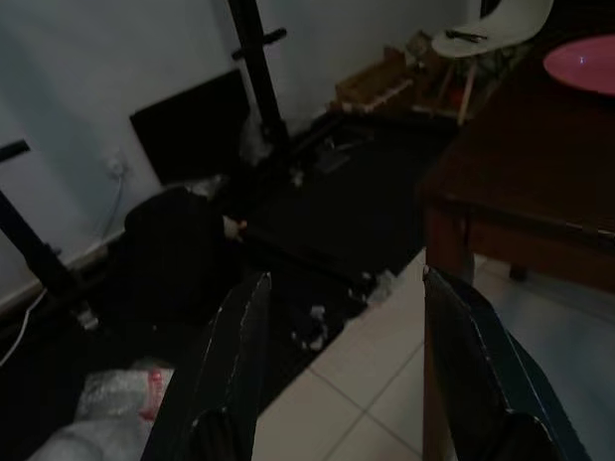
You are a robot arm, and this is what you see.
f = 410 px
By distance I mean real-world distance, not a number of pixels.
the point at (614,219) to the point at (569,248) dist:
3.8 cm.
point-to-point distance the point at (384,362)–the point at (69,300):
85.7 cm.
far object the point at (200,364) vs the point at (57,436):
The point at (57,436).
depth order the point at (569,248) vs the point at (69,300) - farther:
The point at (69,300).
